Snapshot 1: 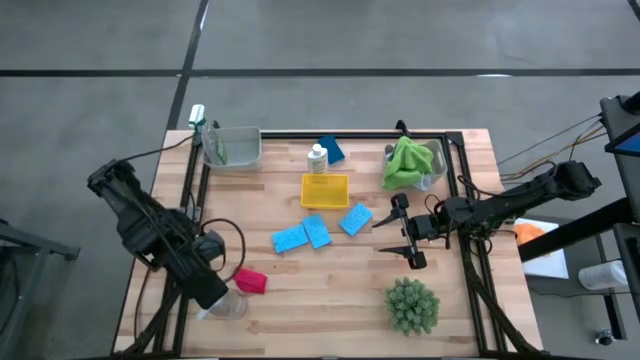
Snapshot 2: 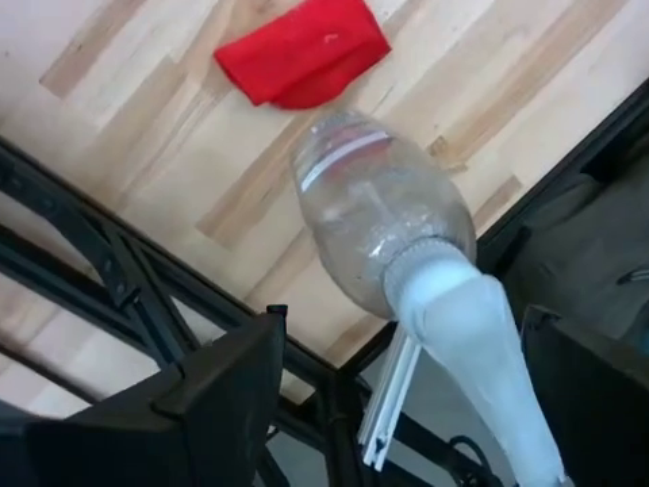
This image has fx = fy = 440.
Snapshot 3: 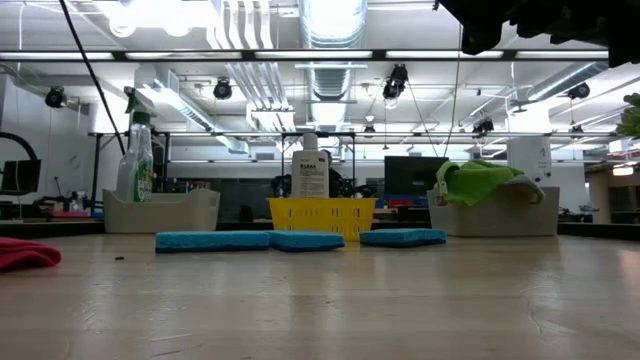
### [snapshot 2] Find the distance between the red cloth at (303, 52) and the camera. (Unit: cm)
29 centimetres

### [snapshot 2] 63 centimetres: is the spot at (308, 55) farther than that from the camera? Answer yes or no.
no

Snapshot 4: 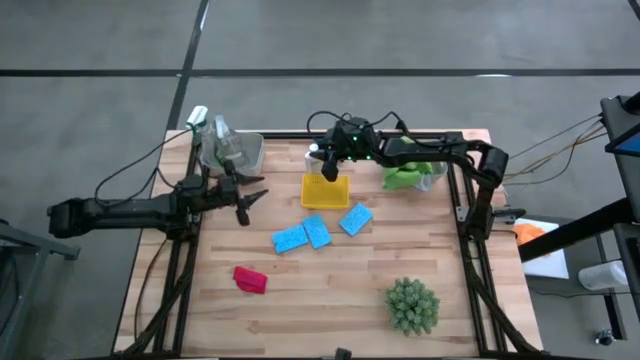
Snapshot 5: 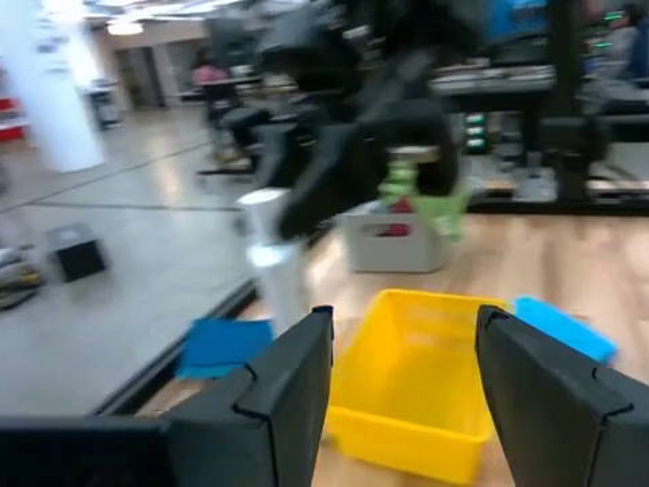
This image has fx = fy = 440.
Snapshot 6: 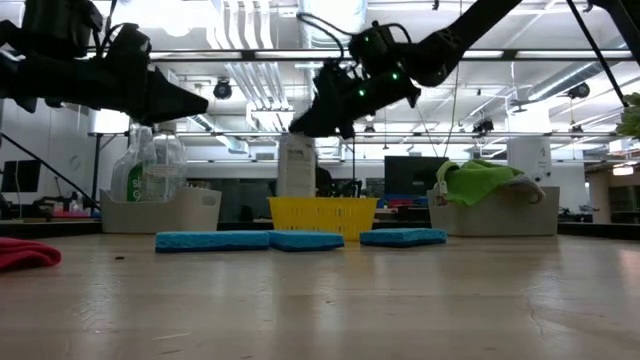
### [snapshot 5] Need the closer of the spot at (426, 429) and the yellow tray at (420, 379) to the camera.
the spot at (426, 429)

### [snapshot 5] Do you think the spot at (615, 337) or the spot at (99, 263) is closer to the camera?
the spot at (615, 337)

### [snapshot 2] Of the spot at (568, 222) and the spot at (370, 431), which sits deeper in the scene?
the spot at (568, 222)

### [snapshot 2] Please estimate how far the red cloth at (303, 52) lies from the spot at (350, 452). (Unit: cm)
28 centimetres

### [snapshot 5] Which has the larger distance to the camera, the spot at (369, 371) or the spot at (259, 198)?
the spot at (369, 371)

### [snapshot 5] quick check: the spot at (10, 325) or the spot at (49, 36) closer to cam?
the spot at (10, 325)

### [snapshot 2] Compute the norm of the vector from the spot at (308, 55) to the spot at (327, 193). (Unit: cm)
14 centimetres

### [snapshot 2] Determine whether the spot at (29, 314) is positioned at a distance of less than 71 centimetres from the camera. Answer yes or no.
yes

